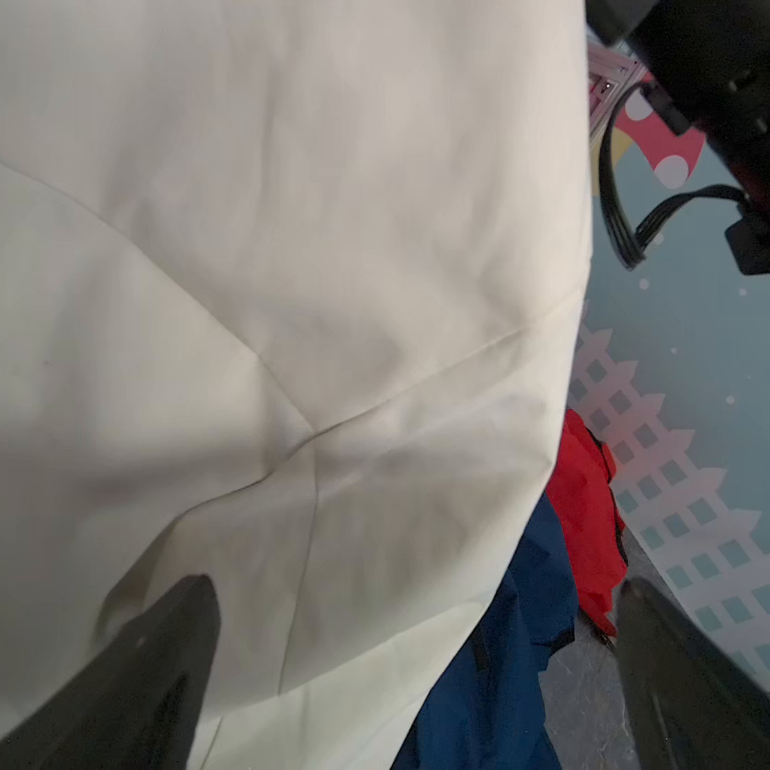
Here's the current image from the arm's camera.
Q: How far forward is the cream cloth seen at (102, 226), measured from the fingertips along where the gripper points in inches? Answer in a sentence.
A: Projected onto the approach axis, the distance from the fingertips to the cream cloth seen at (102, 226) comes to 1.9 in.
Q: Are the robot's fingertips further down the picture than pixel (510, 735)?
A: No.
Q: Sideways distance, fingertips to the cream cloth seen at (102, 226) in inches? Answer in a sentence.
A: The left/right displacement of the cream cloth seen at (102, 226) relative to the tool tip is 2.9 in left.
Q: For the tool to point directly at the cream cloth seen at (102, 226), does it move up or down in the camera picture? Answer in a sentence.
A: To be aimed dead at the cream cloth seen at (102, 226), I should move in my camera view up.
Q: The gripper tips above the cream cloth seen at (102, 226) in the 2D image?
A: No.
